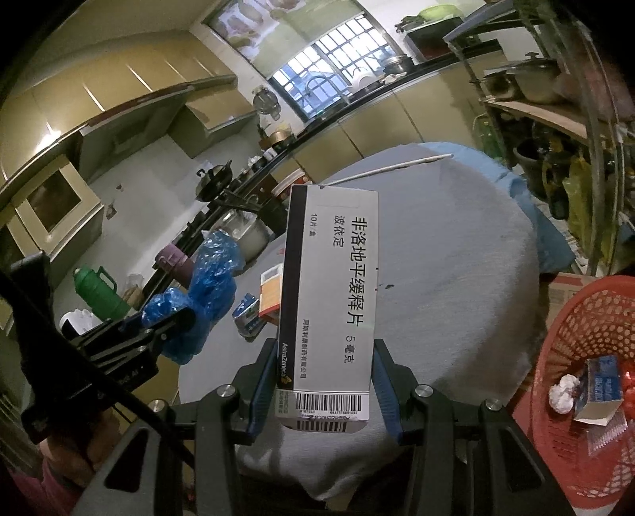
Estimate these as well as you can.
| viewer distance to the spot at x=170, y=311 | 181 mm |
| viewer distance to the spot at x=310, y=91 | 1813 mm |
| viewer distance to the spot at x=338, y=266 | 112 mm |
| viewer distance to the spot at x=439, y=152 | 443 mm |
| viewer distance to the spot at x=401, y=345 | 221 mm |
